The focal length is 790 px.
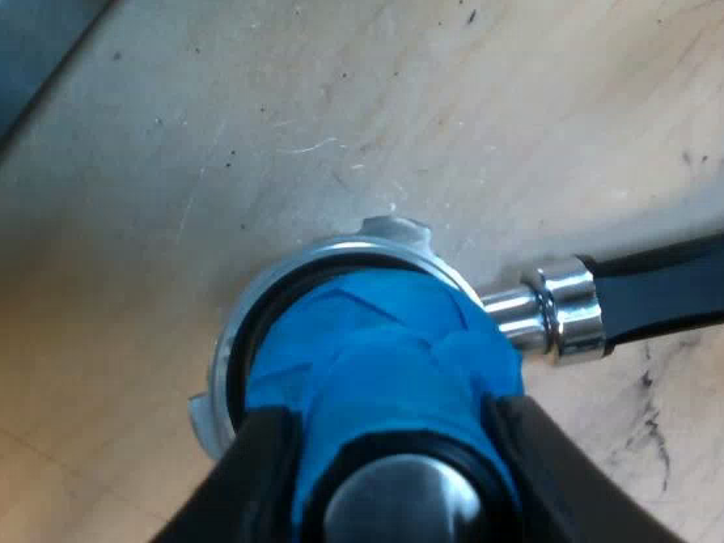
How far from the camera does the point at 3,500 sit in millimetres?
183

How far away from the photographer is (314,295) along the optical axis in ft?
0.454

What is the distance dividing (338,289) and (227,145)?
7.3cm

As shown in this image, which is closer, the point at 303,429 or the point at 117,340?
the point at 303,429

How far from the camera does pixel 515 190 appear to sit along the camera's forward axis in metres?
0.207

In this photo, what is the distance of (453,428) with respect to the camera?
8.6 centimetres

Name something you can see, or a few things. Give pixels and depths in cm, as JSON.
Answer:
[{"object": "metal holder", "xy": [329, 254], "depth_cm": 15.1}, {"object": "wooden table", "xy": [485, 87], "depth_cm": 20.6}, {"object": "blue tamper", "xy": [381, 363], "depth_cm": 11.4}]

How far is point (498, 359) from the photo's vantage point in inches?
5.14

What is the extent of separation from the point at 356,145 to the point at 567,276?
0.200 ft

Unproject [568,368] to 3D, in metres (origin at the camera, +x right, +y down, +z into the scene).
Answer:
(0.054, 0.025, 0.208)

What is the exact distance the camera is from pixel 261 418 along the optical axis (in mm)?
112

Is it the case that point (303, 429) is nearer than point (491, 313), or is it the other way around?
point (303, 429)

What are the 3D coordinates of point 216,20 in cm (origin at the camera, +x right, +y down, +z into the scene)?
(-3.5, -6.1, 19.5)

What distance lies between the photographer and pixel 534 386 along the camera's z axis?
206mm

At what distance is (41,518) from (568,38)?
0.176 meters

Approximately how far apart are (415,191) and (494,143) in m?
0.025

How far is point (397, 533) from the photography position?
3.23 inches

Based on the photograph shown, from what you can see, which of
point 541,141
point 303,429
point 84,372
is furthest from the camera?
point 541,141
